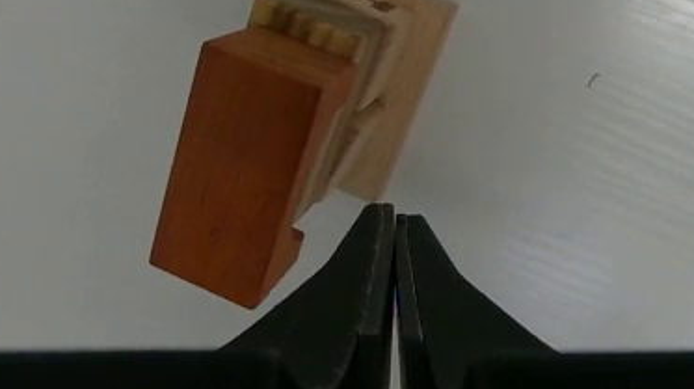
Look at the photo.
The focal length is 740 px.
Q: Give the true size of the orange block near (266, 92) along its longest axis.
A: approx. 2.5 inches
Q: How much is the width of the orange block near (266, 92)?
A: approx. 1.2 inches
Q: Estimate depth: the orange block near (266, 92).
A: approx. 6.4 inches
